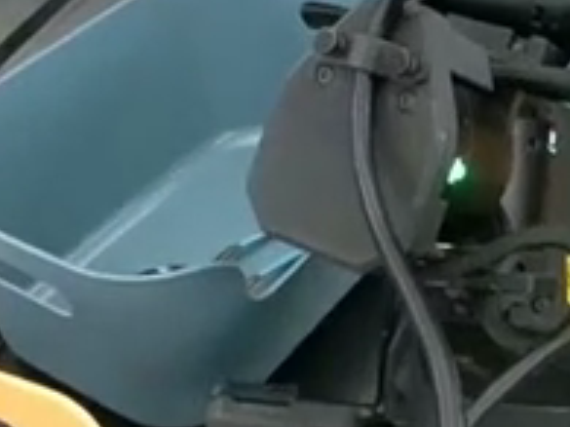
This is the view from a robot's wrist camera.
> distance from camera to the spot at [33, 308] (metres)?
0.429 metres.
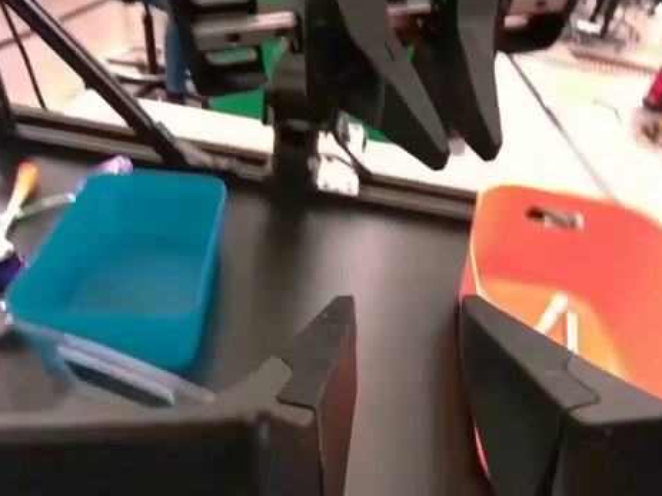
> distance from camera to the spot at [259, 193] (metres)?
0.593 metres.
